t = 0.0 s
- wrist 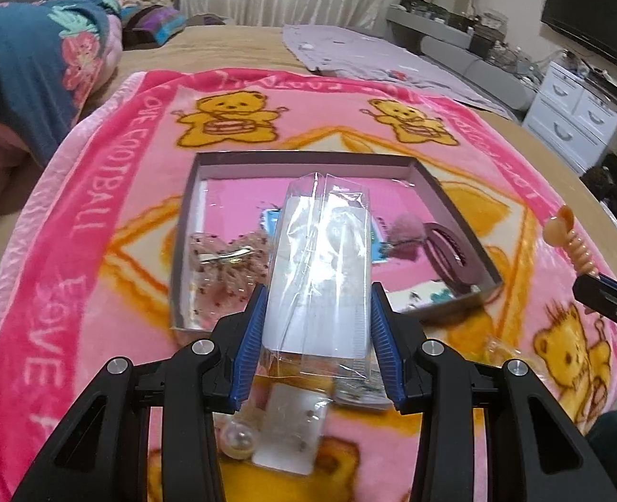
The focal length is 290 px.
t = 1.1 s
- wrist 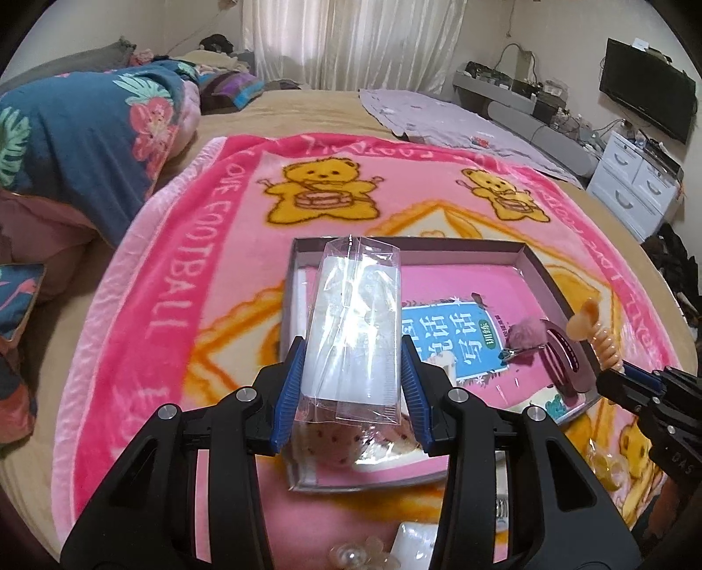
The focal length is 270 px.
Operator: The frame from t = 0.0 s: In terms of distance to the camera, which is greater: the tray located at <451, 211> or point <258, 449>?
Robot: the tray located at <451, 211>
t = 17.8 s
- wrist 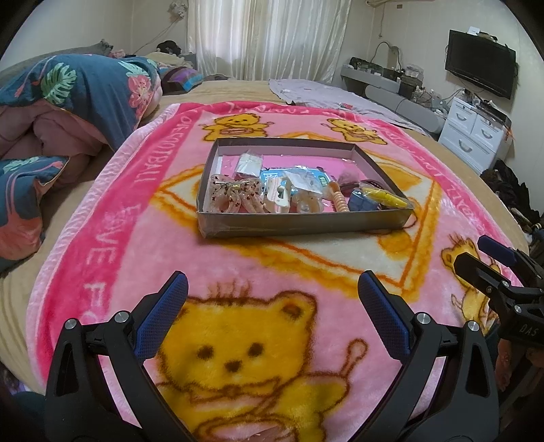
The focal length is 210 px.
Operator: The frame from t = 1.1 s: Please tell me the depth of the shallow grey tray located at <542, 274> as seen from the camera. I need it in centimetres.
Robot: 28.0 cm
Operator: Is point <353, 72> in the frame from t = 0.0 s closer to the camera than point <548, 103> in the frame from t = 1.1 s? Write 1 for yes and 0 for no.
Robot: 1
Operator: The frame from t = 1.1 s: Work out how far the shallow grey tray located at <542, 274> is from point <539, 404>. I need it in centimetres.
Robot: 16.6 cm
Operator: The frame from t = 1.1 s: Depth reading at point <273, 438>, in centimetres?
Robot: 6.4 cm
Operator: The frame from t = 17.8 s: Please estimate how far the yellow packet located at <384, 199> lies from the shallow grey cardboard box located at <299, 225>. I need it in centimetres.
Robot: 13.0 cm
